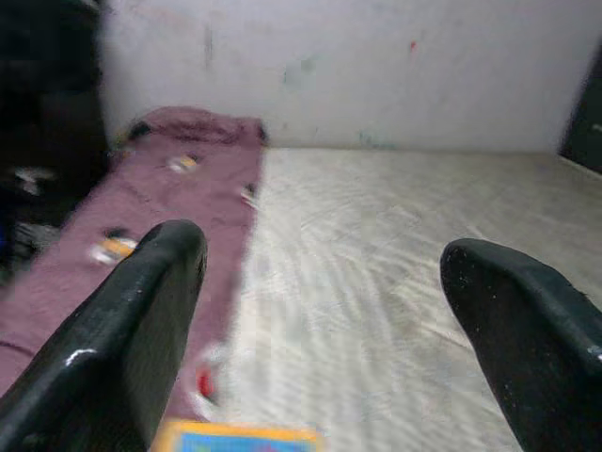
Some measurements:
Q1. is pixel 548,316 further away than 0.08 m from cam
Return a boolean.
A1. False

Q2. Now determine: pixel 246,402 or pixel 148,314, which is farther from the camera? Tell me briefly.
A2. Farther: pixel 246,402

Q3. What distance separates pixel 289,420 from the camera? Tell me briefly.
A3. Somewhere near 0.496 m.

Q4. What depth does the camera see pixel 307,226 at? Tell me briefly.
A4. I'd say 0.952 m.

Q5. Which is closer to where the photo was taken from, pixel 391,347 or pixel 314,282? Tell me briefly.
A5. pixel 391,347

